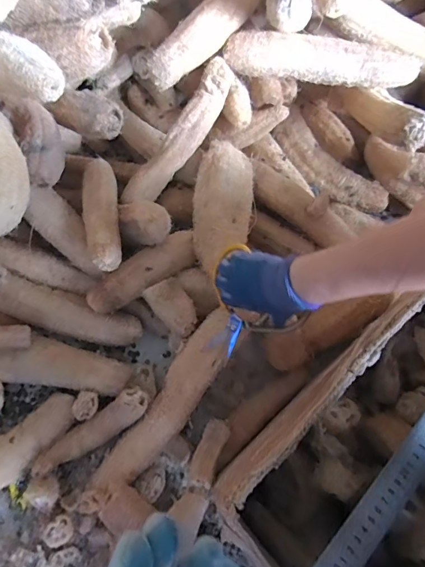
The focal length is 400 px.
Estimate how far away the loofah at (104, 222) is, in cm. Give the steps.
Opposite edges: (97, 158), (104, 272)
Actual size ~ 19.6 cm
Size in the image = sqrt((104 - 97)**2 + (272 - 158)**2) = 114 px
Depth = focal length * actual size / size in the image = 400 * 19.6 / 114 = 68.8 cm
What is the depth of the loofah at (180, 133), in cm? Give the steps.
Opposite edges: (224, 60), (128, 202)
Actual size ~ 31.0 cm
Size in the image = sqrt((224 - 128)**2 + (202 - 60)**2) = 171 px
Depth = focal length * actual size / size in the image = 400 * 31.0 / 171 = 72.5 cm
